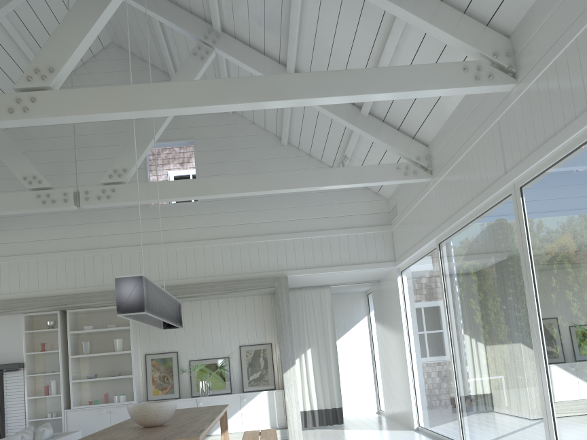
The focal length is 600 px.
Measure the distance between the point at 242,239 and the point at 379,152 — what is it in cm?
245

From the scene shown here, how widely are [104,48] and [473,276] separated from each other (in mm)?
6800

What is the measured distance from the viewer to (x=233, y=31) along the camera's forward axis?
7.17 meters

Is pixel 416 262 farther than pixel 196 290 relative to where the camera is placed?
No

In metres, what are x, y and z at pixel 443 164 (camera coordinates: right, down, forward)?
(1.60, -0.58, 6.53)

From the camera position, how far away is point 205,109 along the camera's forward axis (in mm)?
4585

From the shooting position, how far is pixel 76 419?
8.33 metres

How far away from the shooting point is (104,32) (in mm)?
9351

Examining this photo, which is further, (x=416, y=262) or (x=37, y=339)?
(x=37, y=339)

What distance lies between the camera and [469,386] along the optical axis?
616 centimetres

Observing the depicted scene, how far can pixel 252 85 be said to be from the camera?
15.0 feet

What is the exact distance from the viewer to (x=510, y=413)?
16.8 feet

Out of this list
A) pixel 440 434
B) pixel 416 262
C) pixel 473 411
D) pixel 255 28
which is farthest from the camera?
pixel 416 262

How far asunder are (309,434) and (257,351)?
62.1 inches

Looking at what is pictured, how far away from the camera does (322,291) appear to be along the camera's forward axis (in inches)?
403

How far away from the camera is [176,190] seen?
22.2 feet

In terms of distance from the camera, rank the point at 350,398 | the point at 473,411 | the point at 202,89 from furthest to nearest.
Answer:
the point at 350,398 > the point at 473,411 > the point at 202,89

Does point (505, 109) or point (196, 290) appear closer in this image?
point (505, 109)

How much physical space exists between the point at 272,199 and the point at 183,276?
1.77m

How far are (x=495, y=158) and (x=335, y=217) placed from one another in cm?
416

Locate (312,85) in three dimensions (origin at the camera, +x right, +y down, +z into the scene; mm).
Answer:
(138, -990, 4604)

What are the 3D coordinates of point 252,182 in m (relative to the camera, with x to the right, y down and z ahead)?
(-0.46, -0.41, 6.82)

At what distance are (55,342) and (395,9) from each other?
692cm
